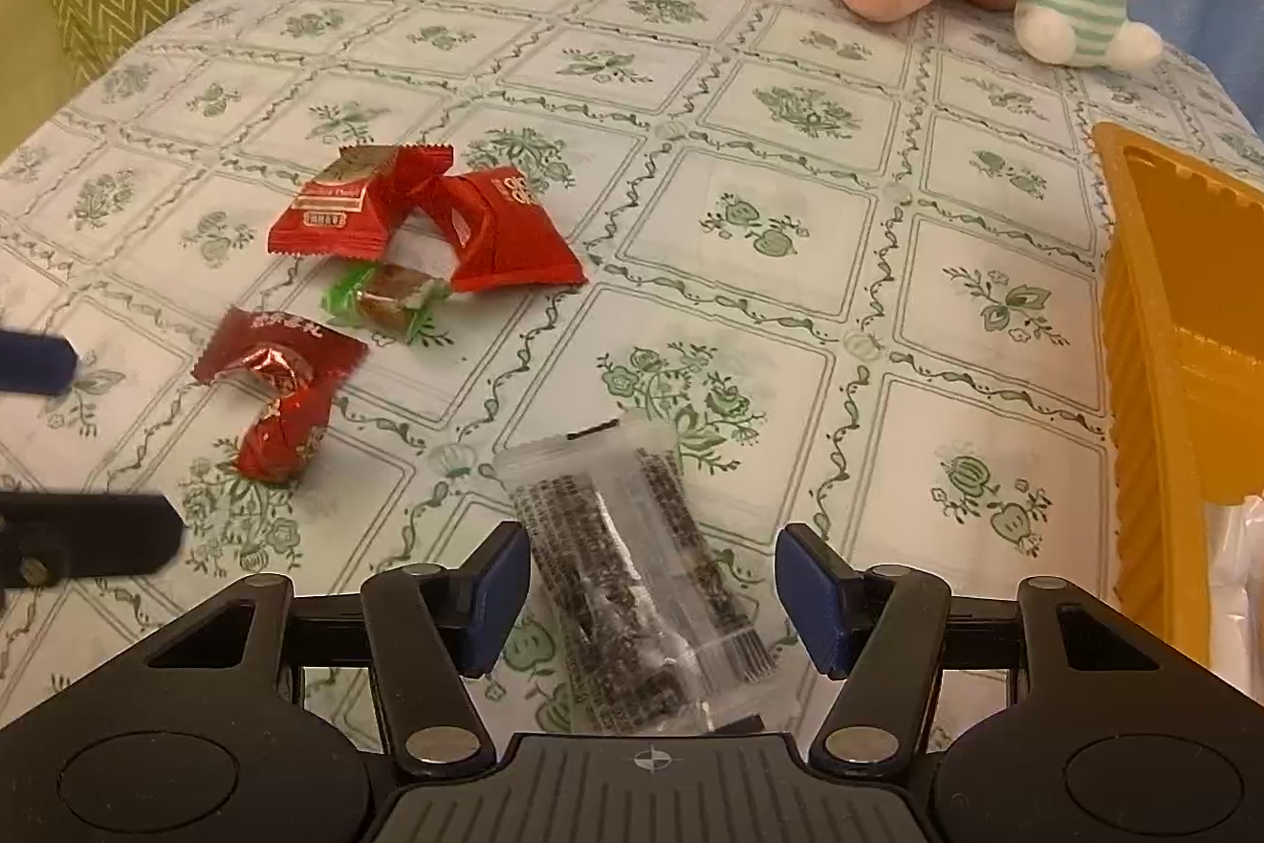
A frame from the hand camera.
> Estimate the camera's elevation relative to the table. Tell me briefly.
The camera is at 6.7 inches.
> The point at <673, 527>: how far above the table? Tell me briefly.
Its height is 0.8 inches.
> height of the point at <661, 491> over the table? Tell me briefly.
It's 0.8 inches up.
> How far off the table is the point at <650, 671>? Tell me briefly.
It's 0.8 inches up.
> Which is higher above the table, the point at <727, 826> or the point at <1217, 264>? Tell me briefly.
It's the point at <727, 826>.
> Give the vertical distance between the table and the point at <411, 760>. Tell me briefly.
It's 4.2 inches up.
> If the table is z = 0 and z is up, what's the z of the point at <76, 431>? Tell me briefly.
It's 0.0 inches up.
